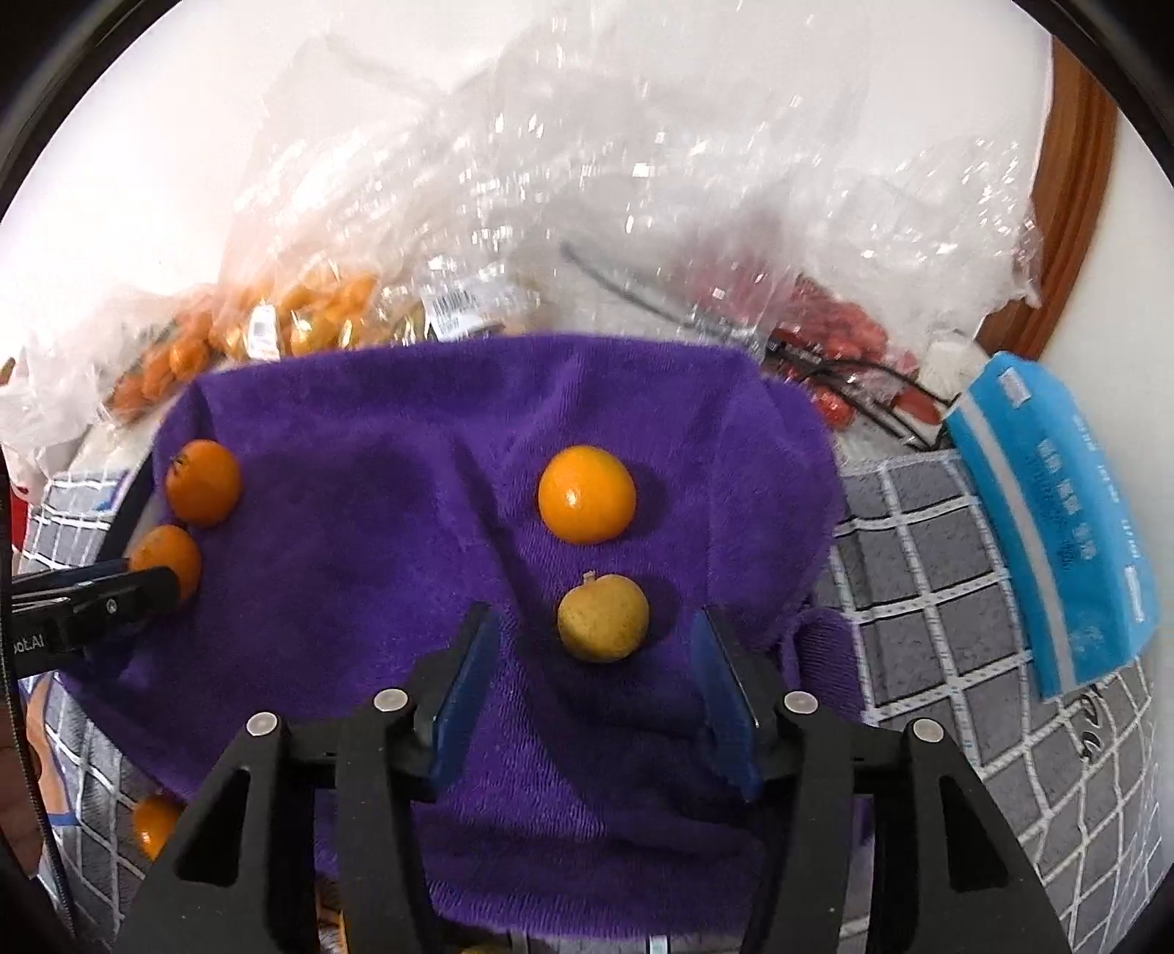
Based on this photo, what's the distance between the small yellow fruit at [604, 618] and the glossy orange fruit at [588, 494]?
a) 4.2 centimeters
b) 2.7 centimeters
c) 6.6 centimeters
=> a
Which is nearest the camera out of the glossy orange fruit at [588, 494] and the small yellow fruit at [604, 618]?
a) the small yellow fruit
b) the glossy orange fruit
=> a
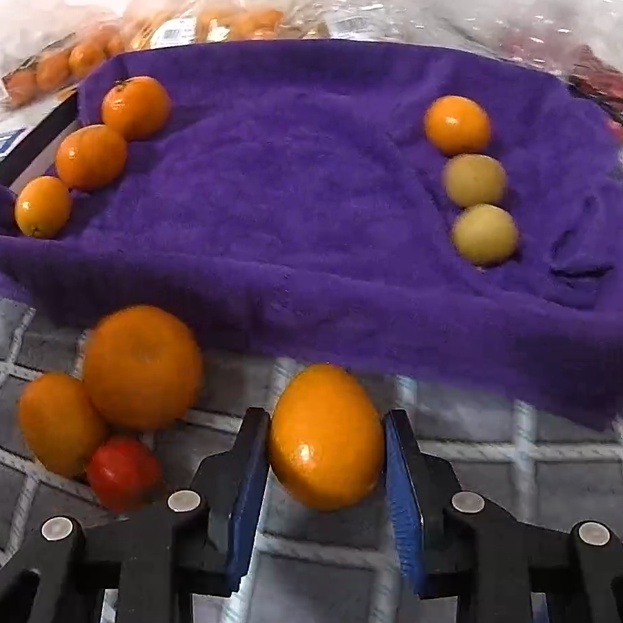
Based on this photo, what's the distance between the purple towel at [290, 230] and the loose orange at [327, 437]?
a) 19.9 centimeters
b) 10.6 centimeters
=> b
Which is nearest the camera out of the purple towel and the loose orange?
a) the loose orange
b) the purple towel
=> a
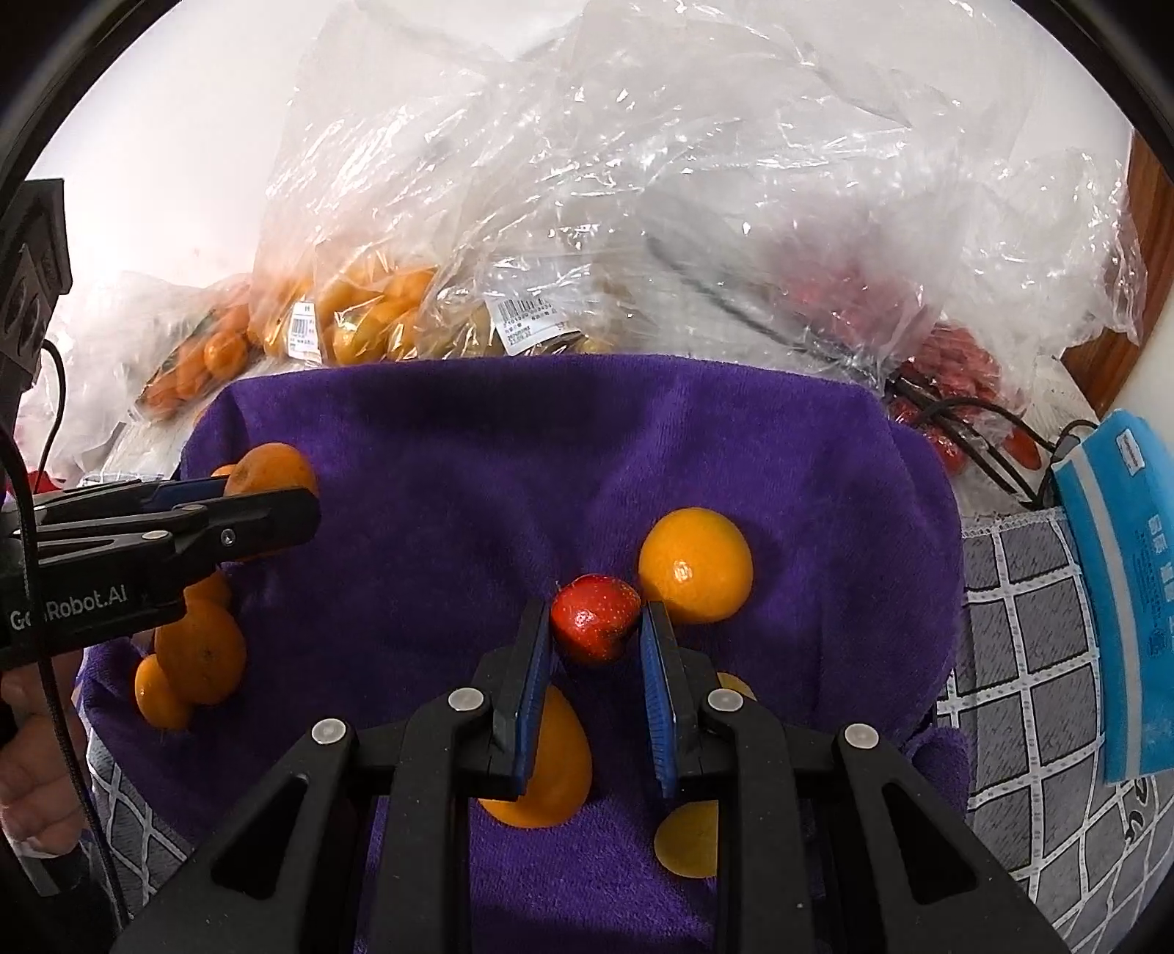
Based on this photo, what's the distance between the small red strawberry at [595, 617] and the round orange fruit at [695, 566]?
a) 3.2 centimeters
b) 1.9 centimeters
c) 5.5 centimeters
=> a
